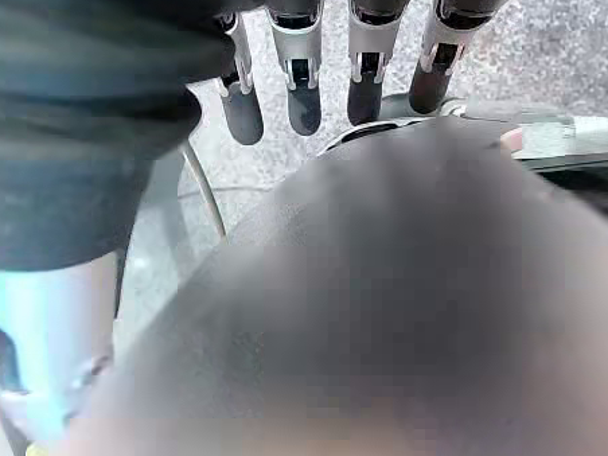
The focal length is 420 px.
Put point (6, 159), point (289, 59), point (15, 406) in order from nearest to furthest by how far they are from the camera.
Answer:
point (6, 159) → point (15, 406) → point (289, 59)

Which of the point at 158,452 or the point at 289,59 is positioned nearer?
the point at 158,452

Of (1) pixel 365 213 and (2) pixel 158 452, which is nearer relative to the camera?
(2) pixel 158 452

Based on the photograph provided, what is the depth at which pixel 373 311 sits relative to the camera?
7.4 cm

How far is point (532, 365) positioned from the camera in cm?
6.2

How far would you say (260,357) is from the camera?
72 millimetres

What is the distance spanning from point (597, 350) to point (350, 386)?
39 millimetres

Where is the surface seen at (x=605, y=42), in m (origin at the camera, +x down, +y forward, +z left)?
(-0.231, 0.524, -0.376)

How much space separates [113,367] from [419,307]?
5.4 centimetres

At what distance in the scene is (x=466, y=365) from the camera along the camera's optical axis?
62 mm

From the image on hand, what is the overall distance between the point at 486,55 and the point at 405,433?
65.1 cm

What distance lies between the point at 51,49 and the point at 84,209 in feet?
0.067

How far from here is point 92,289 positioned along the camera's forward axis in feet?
0.220

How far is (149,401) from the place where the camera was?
0.217 ft

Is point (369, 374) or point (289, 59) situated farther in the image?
point (289, 59)

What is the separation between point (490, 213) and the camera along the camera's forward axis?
0.101m

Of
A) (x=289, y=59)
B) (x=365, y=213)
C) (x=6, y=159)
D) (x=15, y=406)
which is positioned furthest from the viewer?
(x=289, y=59)

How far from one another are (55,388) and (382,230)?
73 millimetres

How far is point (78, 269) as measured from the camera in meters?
0.064

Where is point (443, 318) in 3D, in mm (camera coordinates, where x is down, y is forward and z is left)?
(15, 71, -24)

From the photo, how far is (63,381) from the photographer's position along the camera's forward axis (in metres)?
0.071

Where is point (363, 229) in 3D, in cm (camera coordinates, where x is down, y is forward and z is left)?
(0.1, 10.6, -1.5)
